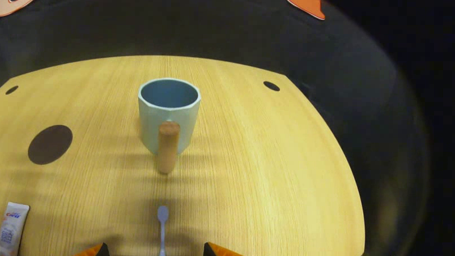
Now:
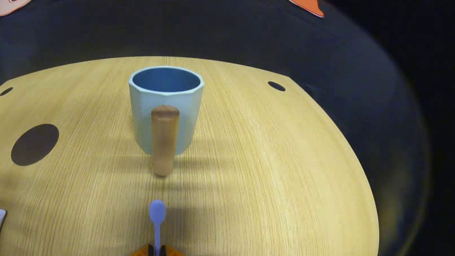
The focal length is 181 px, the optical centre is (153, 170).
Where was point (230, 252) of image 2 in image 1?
[220, 237]
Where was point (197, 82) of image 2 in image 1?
[195, 97]
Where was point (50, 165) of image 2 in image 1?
[67, 163]
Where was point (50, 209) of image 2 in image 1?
[71, 202]
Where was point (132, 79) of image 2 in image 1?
[140, 92]
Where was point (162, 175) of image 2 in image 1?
[165, 172]
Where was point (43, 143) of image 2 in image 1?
[58, 143]
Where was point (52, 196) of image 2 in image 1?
[72, 191]
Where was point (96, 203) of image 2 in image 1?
[111, 195]
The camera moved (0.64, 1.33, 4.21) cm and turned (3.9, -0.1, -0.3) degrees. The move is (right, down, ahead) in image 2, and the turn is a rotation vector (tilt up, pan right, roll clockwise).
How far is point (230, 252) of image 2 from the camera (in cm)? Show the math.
Same point in image 1: (220, 237)
Lens distortion: too large to triangulate
Estimated depth ≈ 14.9 cm
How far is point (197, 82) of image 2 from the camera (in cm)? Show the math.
Same point in image 1: (195, 97)
Lens distortion: too large to triangulate
Estimated depth ≈ 16.9 cm
